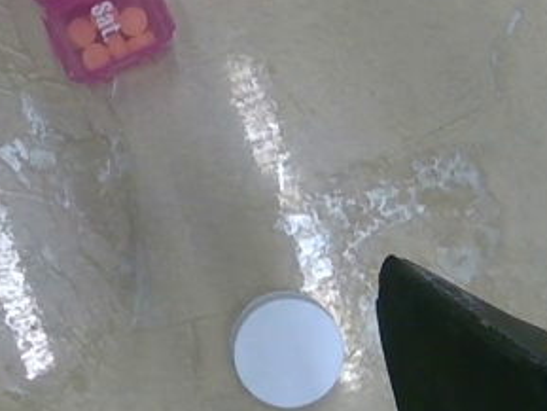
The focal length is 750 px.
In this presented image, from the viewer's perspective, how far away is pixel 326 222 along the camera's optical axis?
0.274 metres

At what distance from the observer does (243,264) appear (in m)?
0.271

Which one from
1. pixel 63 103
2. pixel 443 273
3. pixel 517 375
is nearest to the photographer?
pixel 517 375

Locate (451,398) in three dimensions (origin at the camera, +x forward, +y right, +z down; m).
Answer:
(0.115, 0.026, 0.029)

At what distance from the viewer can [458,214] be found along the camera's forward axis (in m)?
0.280

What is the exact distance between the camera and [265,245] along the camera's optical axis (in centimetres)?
27.2

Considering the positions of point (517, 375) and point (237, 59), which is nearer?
point (517, 375)

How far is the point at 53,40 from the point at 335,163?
0.109 meters

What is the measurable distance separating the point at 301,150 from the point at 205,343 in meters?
0.078

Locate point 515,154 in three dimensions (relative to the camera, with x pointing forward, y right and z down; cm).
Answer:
(28.2, 8.6, -1.9)

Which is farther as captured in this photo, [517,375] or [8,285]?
[8,285]

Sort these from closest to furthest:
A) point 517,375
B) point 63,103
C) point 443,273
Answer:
point 517,375 < point 63,103 < point 443,273

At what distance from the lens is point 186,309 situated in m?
0.269

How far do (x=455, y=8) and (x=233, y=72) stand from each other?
83mm

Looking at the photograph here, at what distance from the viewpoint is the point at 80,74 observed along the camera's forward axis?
25.1 cm

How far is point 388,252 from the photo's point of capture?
27.8 centimetres

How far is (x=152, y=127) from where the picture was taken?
0.265 metres

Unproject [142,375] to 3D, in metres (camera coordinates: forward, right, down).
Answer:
(0.269, -0.048, 0.062)

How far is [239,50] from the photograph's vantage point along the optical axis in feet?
0.877

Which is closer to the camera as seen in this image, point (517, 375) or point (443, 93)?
point (517, 375)

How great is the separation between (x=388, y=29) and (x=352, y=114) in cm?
3.3

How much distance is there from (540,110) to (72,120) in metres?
0.168

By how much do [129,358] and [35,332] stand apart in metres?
0.036
